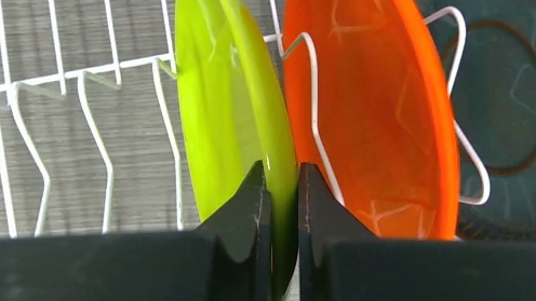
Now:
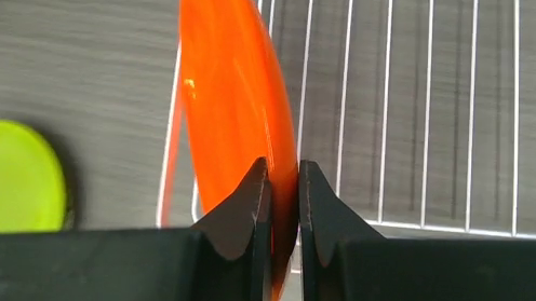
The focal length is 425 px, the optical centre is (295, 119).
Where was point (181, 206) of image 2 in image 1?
out of view
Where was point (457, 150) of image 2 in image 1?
out of view
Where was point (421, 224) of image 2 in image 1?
out of view
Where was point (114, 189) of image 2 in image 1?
out of view
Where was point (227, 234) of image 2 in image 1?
on the gripper
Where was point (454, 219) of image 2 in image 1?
out of view
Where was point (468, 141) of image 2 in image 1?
out of view
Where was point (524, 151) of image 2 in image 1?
out of view
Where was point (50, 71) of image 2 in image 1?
out of view
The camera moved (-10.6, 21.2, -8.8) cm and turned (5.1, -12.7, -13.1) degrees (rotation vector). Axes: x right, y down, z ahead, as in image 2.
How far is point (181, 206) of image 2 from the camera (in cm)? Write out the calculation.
Match in image 1: out of view, so can't triangulate
Depth: about 35.0 cm
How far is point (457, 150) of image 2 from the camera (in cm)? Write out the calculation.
Match in image 1: out of view, so can't triangulate
Depth: about 31.2 cm
